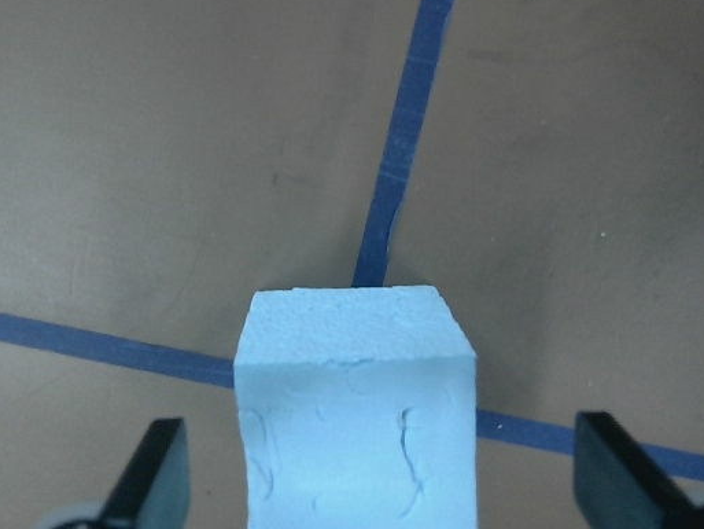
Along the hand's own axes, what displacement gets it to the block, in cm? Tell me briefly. 0.5cm to the left, 1.6cm up and 0.8cm back.
